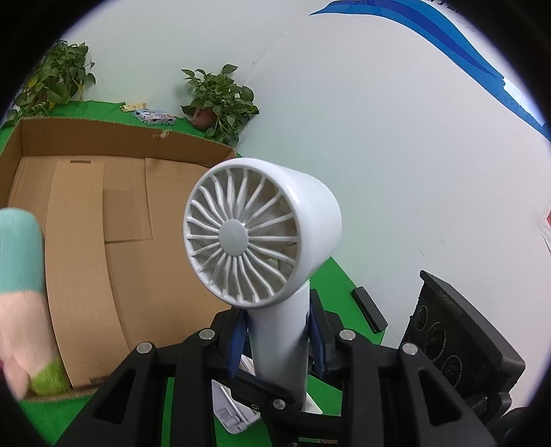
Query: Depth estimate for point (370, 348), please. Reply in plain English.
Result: Somewhere near 67 millimetres.
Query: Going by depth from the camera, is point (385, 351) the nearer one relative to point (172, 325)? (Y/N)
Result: Y
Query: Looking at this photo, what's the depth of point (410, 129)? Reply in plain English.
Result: Looks like 540 millimetres.
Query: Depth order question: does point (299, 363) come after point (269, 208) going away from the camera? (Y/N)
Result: Y
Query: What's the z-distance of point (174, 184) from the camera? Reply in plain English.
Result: Maybe 340 millimetres.
